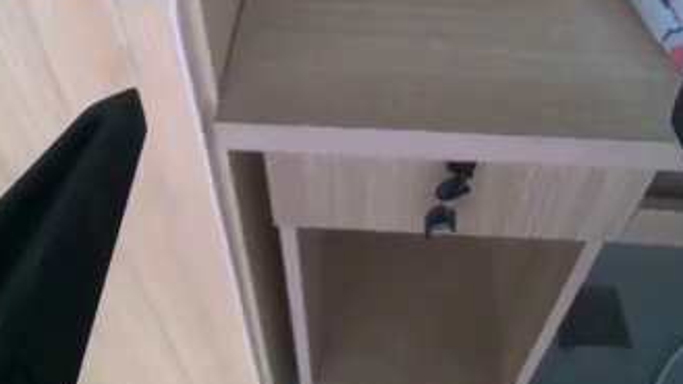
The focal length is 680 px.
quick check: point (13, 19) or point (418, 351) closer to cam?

Should be point (13, 19).

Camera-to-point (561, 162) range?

Approximately 47 centimetres.

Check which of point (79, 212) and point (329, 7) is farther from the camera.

It's point (329, 7).

